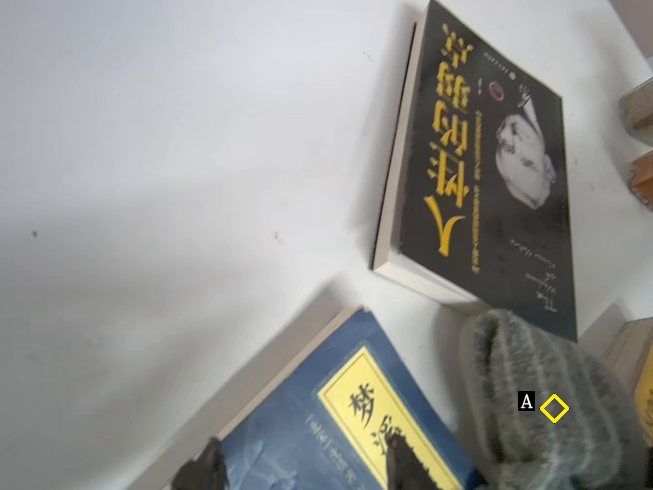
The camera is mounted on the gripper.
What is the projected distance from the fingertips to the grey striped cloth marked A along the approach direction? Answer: Projected onto the approach axis, the distance from the fingertips to the grey striped cloth marked A comes to 5.0 cm.
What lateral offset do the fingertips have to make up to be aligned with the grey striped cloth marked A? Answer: The left-right offset of the grey striped cloth marked A with respect to the end effector is 11.9 cm to the right.
